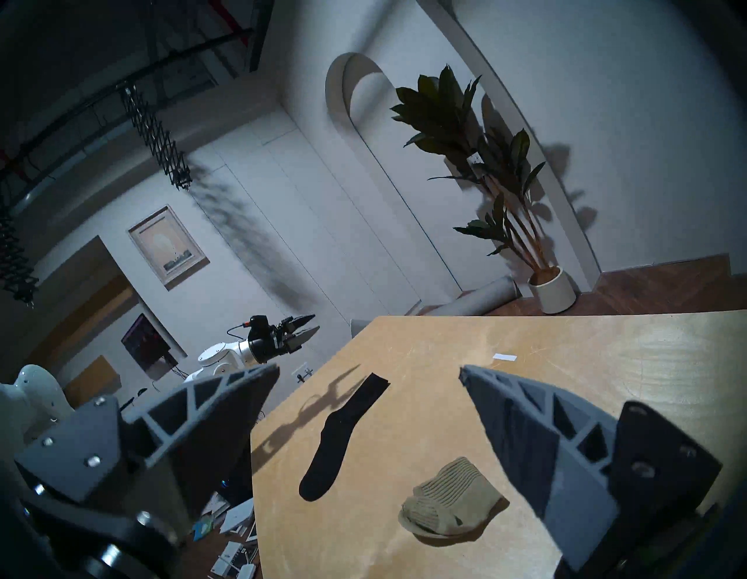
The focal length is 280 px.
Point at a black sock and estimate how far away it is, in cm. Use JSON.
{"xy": [344, 437], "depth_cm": 53.2}
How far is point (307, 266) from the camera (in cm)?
257.6
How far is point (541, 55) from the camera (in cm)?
114.4
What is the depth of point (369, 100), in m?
2.133
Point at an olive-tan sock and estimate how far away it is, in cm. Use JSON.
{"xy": [449, 504], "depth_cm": 27.8}
